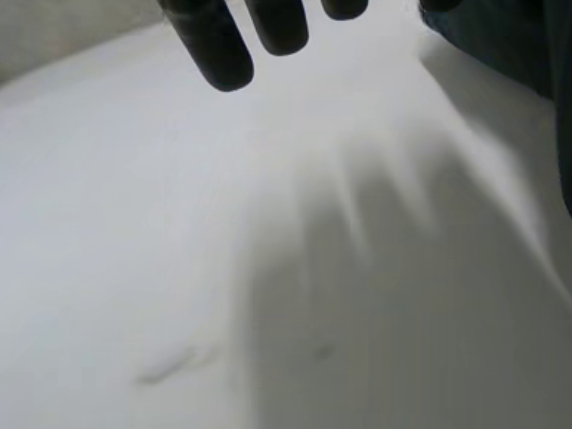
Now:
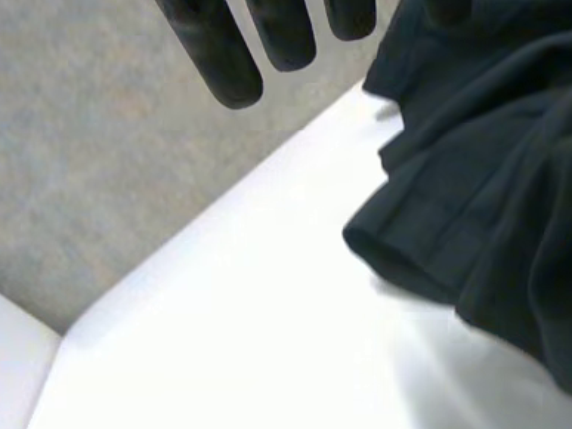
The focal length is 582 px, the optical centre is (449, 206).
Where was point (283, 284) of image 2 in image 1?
[252, 94]
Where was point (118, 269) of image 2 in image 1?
[74, 42]
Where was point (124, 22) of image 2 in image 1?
out of view
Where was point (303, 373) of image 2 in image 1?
[246, 184]
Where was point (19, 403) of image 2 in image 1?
out of view
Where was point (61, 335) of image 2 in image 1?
out of view
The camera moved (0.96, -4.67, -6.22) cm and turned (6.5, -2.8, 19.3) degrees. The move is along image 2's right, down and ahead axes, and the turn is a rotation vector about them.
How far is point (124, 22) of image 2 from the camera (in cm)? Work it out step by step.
In image 1: out of view, so can't triangulate
Depth ≈ 64.8 cm
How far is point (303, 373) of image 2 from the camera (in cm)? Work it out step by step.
In image 1: (246, 184)
Lens distortion: small
Corrected for the turn = (246, 184) rotated by (-6.5, 2.8, -19.3) degrees = (290, 312)
Disparity in y = 312 - 373 = -61 px
Pixels from centre = 312 - 206 = 106 px
Depth = (focal length * move down - pixels from centre * move ahead) / disparity = (582 * (-4.67) - 106 * (-6.22)) / (-61) = (-2717.94 - (-659.32)) / (-61) = -2058.62 / (-61) = 33.7 cm
